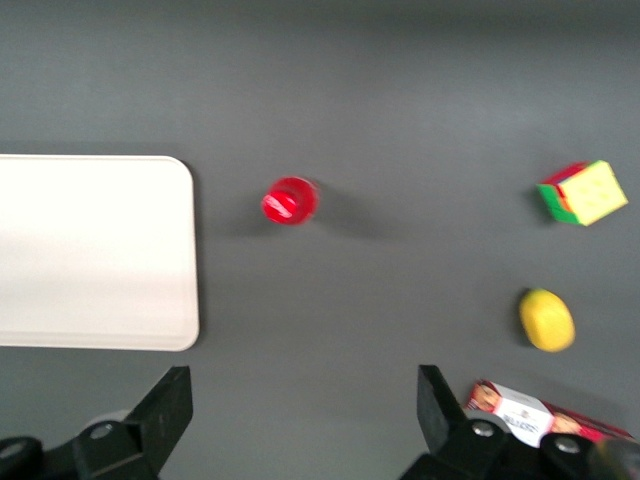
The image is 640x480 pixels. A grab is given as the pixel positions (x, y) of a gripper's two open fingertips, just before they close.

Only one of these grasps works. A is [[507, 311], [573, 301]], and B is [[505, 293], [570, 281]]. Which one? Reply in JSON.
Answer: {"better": "A", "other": "slips"}

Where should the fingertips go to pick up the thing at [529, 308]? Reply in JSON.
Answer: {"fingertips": [[508, 327], [574, 307]]}

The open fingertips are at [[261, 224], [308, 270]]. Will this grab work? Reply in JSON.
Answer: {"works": false, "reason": "slips"}

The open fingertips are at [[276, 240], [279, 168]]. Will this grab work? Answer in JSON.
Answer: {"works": true}

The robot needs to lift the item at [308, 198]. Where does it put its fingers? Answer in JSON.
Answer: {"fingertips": [[277, 177], [304, 231]]}

